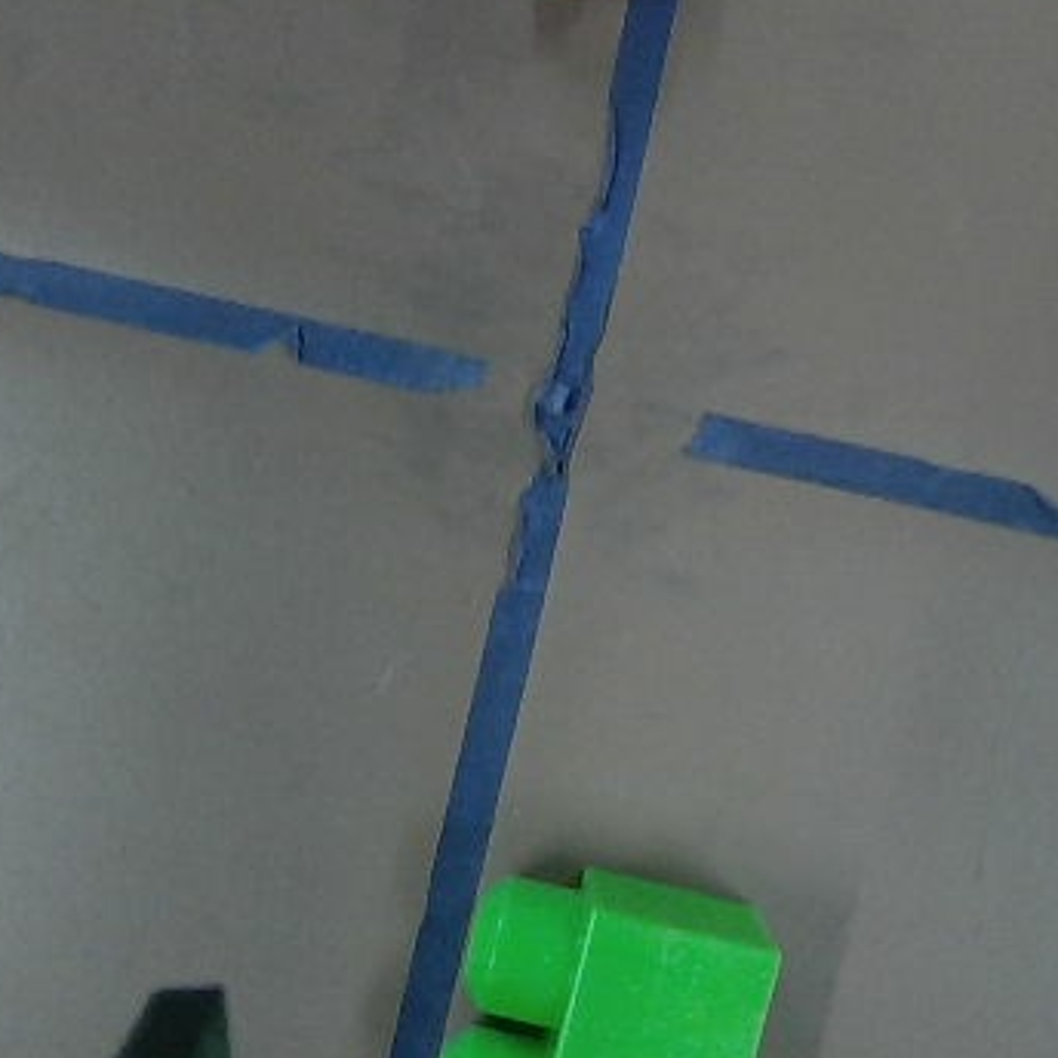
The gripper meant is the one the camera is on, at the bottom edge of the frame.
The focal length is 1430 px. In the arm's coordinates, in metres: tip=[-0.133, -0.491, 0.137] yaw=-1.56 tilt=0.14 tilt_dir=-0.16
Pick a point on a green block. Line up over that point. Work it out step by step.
Green block: pixel (622, 985)
Where the gripper would land: (593, 793)
Offset right in the picture ~ 0.004 m
Offset up in the picture ~ -0.030 m
Picture right, in the arm's axes = (cos(yaw), sin(yaw)) = (cos(-1.56), sin(-1.56)) = (0.011, -1.000)
Picture up, in the arm's axes = (-sin(yaw), cos(yaw)) = (1.000, 0.011)
Move = offset right * picture right + offset up * picture up = 0.004 * (0.011, -1.000) + (-0.030) * (1.000, 0.011) = (-0.030, -0.004) m
Goal = tip + move = (-0.133, -0.491) + (-0.030, -0.004) = (-0.163, -0.495) m
Distance to move = sqrt((-0.030)**2 + (-0.004)**2) = 0.030 m
Already lined up (within 0.02 m)? 0.030 >= 0.02, so no
